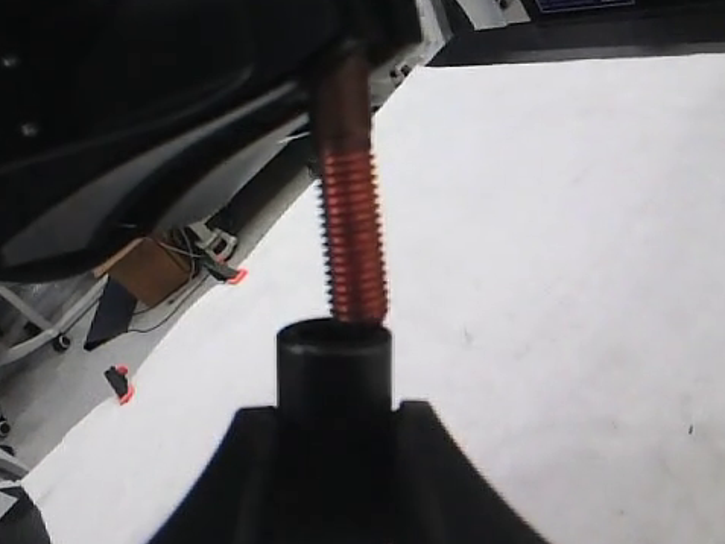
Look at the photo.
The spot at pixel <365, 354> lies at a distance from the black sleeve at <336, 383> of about 0.2 in.
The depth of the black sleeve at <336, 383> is 4.2 in.
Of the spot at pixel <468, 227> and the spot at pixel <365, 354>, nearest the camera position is the spot at pixel <365, 354>.
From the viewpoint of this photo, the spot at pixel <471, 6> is 50.6 in away.
